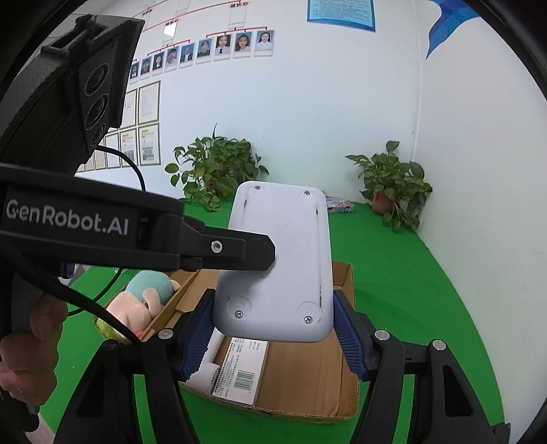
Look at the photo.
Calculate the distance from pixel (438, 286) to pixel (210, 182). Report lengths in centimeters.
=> Around 106.0 cm.
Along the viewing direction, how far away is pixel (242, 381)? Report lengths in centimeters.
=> Roughly 26.4 cm.
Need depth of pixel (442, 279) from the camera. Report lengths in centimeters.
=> It's 54.6 cm away.
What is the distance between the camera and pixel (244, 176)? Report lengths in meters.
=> About 1.067 m.
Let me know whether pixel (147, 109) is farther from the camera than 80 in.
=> no
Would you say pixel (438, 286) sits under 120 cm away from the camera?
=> yes
